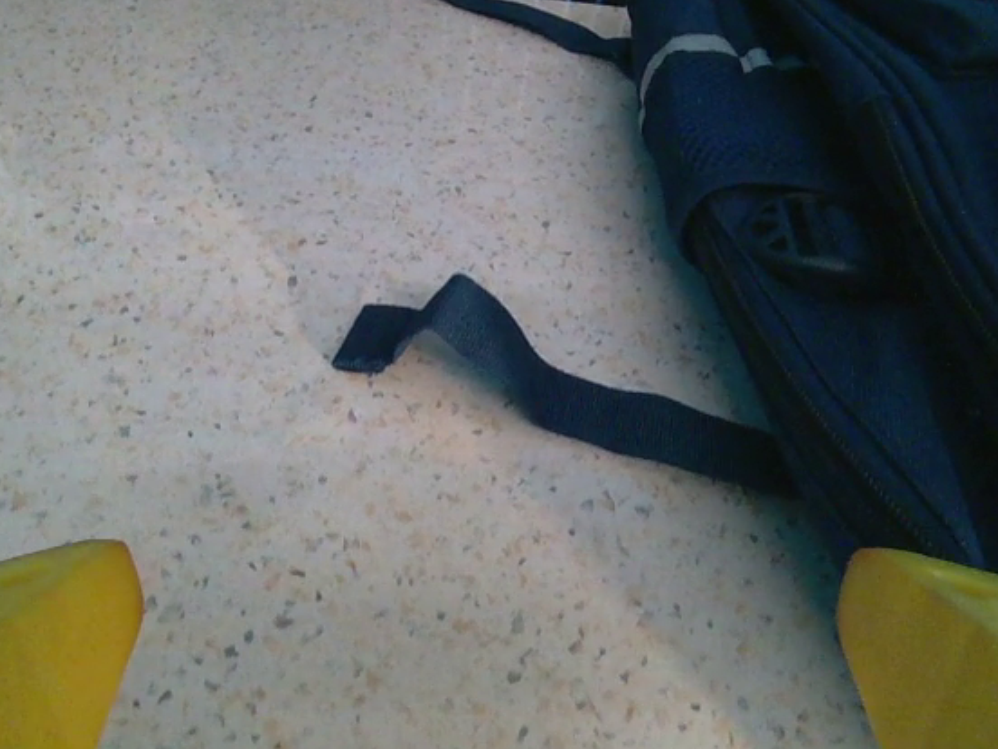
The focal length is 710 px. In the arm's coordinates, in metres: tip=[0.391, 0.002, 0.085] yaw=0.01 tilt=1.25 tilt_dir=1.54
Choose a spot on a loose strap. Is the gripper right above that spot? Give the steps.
Loose strap: at (568, 393)
Spot straight below the gripper: (443, 740)
Gap right in the picture ≈ 0.033 m
Gap up in the picture ≈ 0.092 m
Picture right, in the arm's axes = (cos(yaw), sin(yaw)) = (cos(0.01), sin(0.01)) = (1.000, 0.010)
Picture up, in the arm's axes = (-sin(yaw), cos(yaw)) = (-0.010, 1.000)
Move = gap right * picture right + gap up * picture up = 0.033 * (1.000, 0.010) + 0.092 * (-0.010, 1.000) = (0.032, 0.092) m
Target = tip + move = (0.391, 0.002) + (0.032, 0.092) = (0.423, 0.094) m
Length of the move = sqrt(0.032^2 + 0.092^2) = 0.097 m
Lined up (within 0.02 m)? 0.097 >= 0.02, so no
